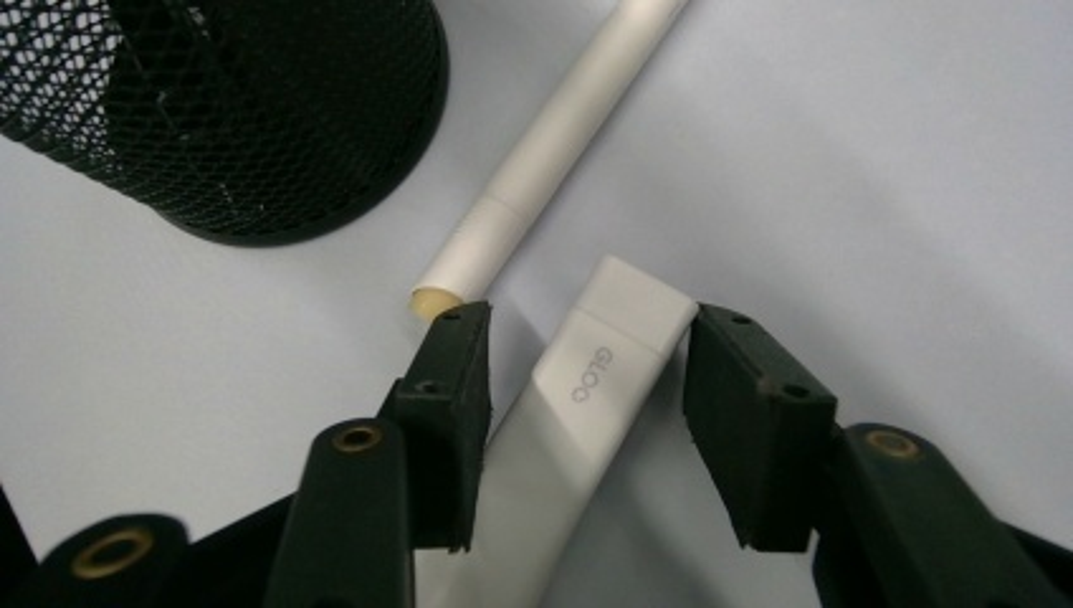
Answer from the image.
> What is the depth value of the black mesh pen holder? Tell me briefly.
Close to 9.2 cm.
